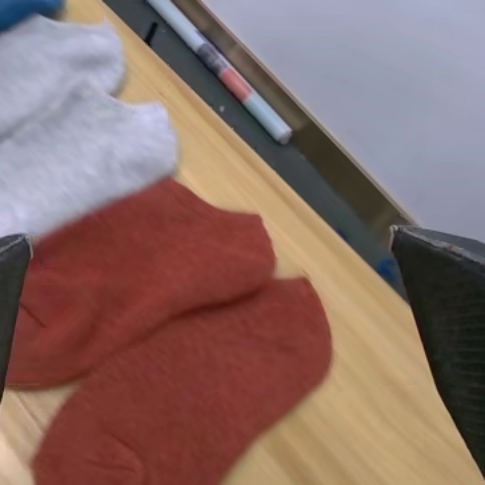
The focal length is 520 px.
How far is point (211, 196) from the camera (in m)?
0.387
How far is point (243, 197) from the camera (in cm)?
39.4
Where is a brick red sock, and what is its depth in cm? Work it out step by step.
Position in the image: (157, 256)
Edge pixels: (92, 215), (148, 331)
Apparent size = √((148 - 92)² + (331 - 215)²) = 129 px
Actual size ≈ 8.4 cm
Depth = focal length · actual size / apparent size = 520 · 8.4 / 129 = 33.9 cm
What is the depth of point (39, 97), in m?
0.382
